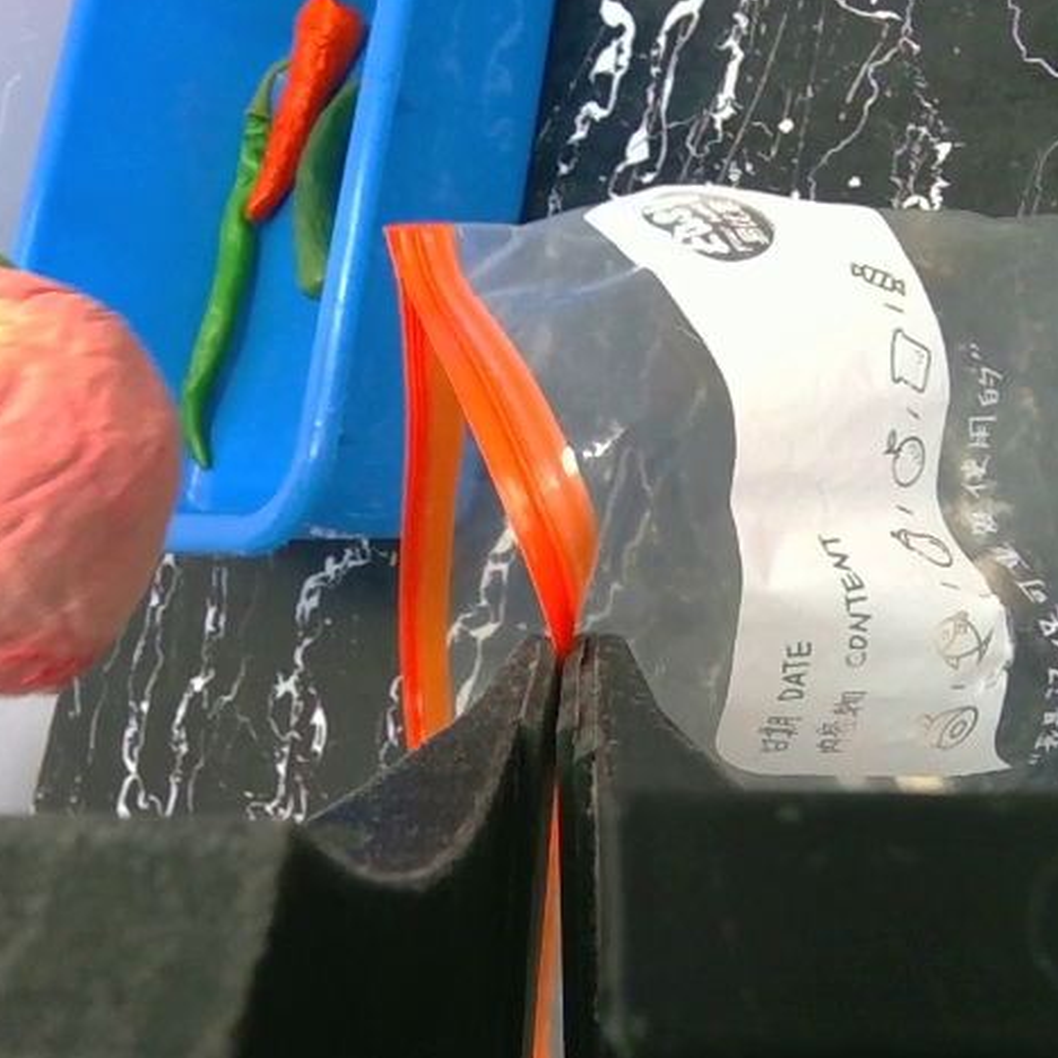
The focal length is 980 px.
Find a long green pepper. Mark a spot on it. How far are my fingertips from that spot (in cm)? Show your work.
Where the fingertips would meet: pixel (563, 654), depth ≈ 14.9 cm
Long green pepper: pixel (233, 231), depth ≈ 62.3 cm
Ahead = object depth − fingertip depth = 62.3 − 14.9 = 47.4 cm
Right of the fingertips ≈ -23.7 cm
Down from the fingertips ≈ -21.5 cm
Straight-line distance = √(ahead² + right² + down²) = √(47.4² + (-23.7)² + (-21.5)²) = 57.2 cm
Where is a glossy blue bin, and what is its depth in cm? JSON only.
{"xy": [175, 50], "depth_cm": 60.9}
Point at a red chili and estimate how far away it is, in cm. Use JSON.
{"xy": [326, 44], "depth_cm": 59.9}
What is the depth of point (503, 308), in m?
0.157
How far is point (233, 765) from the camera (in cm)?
55.6
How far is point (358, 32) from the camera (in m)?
0.612
